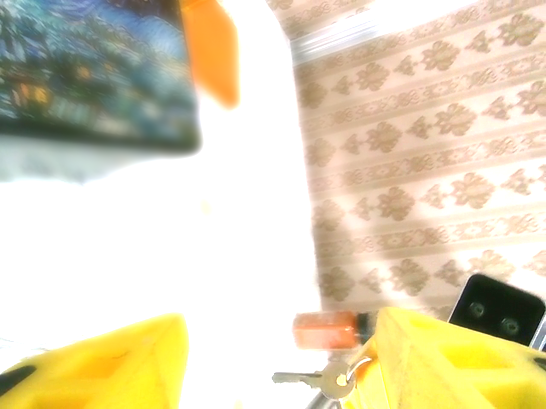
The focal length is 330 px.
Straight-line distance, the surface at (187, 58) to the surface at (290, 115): 18.6 inches.
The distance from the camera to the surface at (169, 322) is 3.3 inches.
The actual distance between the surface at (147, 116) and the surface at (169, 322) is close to 4.2 inches.
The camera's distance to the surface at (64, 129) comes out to 4.6 inches.
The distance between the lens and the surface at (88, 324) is 7.8 inches.
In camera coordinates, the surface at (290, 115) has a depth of 25.6 inches.
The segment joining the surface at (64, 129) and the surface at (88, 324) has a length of 5.3 inches.
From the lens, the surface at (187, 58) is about 7.6 inches away.
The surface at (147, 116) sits 6.1 inches from the camera.
